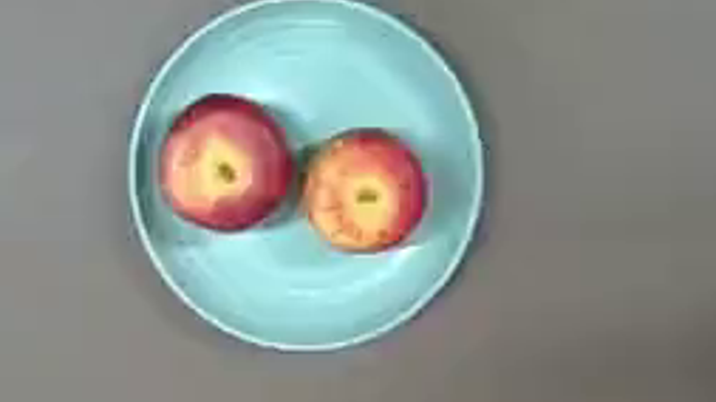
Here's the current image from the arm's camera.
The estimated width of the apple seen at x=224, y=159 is 7.0 centimeters.
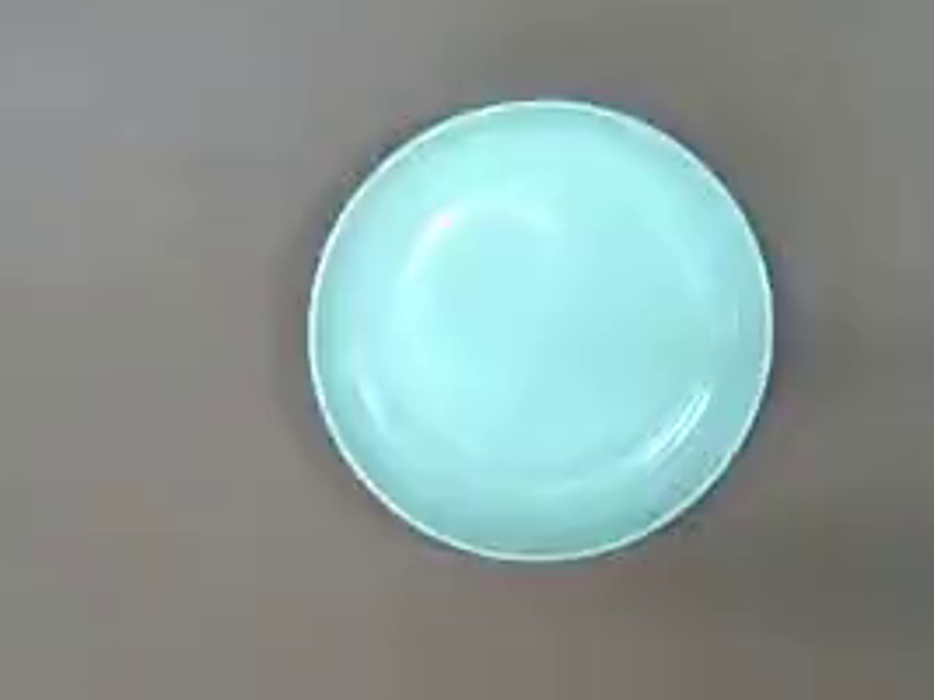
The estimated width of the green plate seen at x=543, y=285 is 20.1 centimeters.
